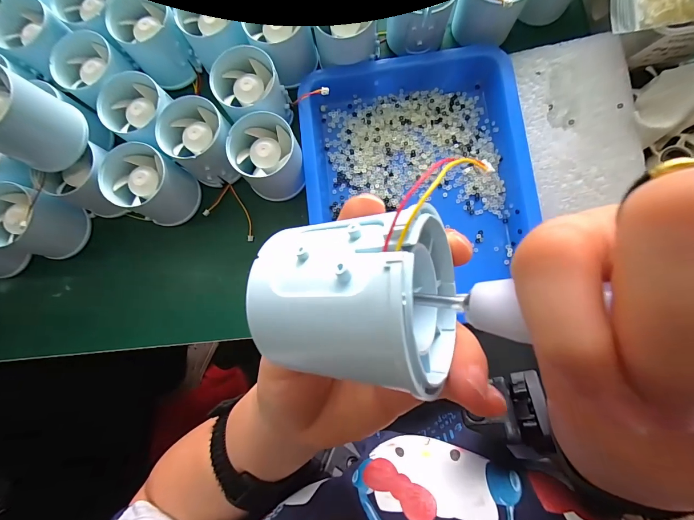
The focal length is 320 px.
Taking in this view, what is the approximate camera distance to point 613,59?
244mm

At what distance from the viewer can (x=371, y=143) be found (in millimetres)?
278

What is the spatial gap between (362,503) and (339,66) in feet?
1.039

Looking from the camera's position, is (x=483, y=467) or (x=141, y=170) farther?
(x=141, y=170)

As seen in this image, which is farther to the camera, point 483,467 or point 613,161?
point 613,161

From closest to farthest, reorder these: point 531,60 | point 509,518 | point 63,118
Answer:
1. point 509,518
2. point 63,118
3. point 531,60

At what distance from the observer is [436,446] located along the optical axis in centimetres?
21.1

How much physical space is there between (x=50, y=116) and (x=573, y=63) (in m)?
0.388

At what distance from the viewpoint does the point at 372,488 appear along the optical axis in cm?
17.7

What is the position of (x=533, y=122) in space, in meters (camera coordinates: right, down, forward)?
(0.148, -0.108, 0.252)

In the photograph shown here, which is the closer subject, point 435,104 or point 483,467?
point 483,467

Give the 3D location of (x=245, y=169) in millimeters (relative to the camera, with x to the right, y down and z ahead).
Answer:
(-81, -72, 252)

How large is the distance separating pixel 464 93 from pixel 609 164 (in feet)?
0.414

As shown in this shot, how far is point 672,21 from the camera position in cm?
21.0

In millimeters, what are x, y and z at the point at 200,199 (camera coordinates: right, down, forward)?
(-132, -54, 287)

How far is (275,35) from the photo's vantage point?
0.853 feet

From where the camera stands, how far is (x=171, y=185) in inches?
9.75

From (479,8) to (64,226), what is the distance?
1.258 feet

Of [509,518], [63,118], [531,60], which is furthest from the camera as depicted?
[531,60]

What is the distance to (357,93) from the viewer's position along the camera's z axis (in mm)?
284

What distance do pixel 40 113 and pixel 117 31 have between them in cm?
10.4

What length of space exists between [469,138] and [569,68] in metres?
0.087

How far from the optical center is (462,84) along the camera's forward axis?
28.0cm
